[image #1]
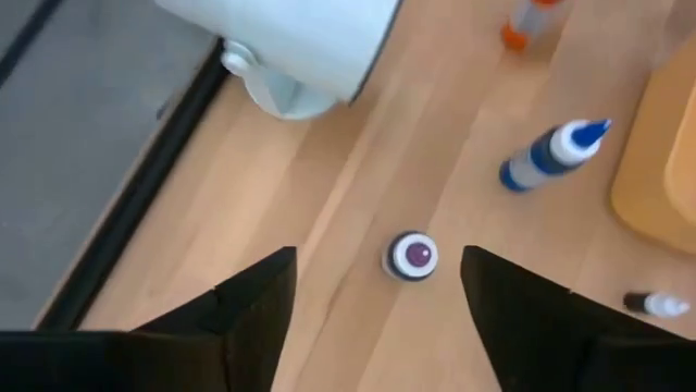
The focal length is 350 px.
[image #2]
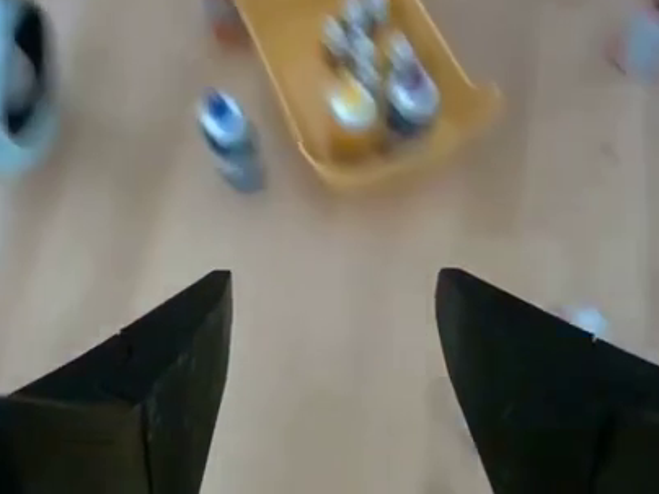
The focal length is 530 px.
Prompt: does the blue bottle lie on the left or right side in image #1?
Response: Right

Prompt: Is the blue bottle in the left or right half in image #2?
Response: Left

